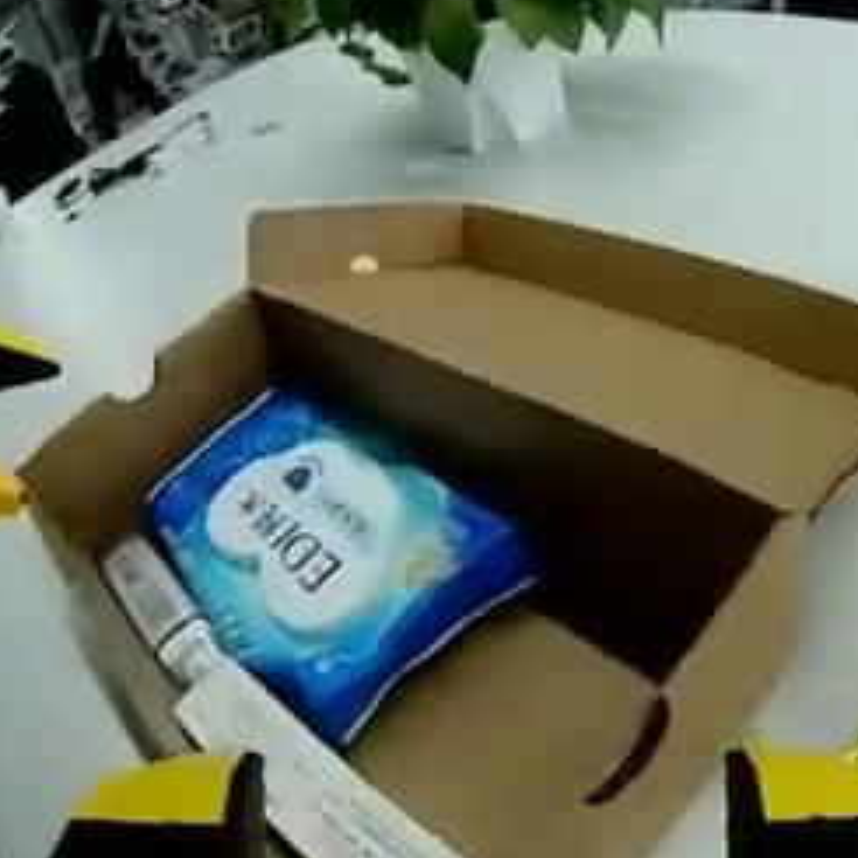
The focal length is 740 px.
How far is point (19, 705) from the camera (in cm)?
30.3
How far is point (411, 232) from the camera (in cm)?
42.7
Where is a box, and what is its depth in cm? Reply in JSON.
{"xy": [502, 369], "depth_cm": 26.8}
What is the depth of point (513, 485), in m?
0.273
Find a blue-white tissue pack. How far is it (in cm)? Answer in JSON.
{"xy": [337, 569], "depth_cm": 28.1}
